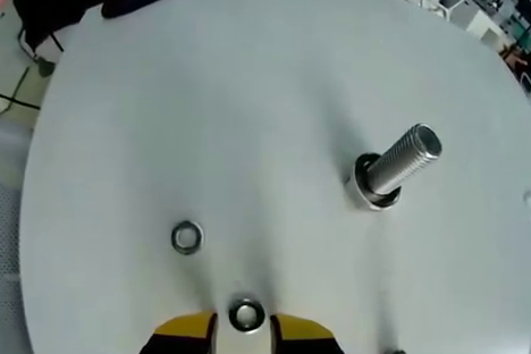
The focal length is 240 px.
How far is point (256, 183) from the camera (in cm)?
14.2
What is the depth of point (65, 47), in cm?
19.9
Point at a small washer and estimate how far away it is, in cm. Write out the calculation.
Location: (187, 235)
Edge pixels: (187, 220), (187, 254)
Size in pixels = 254 − 220 = 34 px
Physical size ≈ 1.9 cm
Depth = focal length × physical size / size in pixels = 240 × 1.9 / 34 = 13.4 cm
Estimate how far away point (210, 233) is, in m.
0.14
